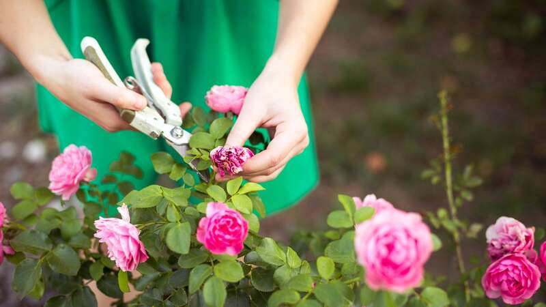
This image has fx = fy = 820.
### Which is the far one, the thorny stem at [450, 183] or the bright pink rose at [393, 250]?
the thorny stem

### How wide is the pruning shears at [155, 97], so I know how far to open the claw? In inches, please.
2 in

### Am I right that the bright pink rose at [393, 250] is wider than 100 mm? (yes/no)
no

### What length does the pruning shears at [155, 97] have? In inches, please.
8 in

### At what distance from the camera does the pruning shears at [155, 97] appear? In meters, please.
0.96 m

